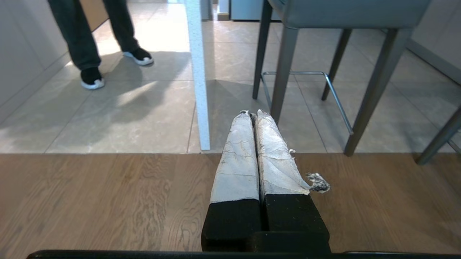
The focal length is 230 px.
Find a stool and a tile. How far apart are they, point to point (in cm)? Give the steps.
Stool: at (394, 15), depth ~ 62.3 cm
Tile: at (131, 119), depth ~ 114.9 cm
Difference in the image plane ~ 96.1 cm
Depth difference = 114.9 - 62.3 = 52.6 cm
Total distance = sqrt(difference in the image plane**2 + depth difference**2) = sqrt(96.1**2 + 52.6**2) = 109.6 cm
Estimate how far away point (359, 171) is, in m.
0.940
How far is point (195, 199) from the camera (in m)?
0.836
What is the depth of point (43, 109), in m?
1.206
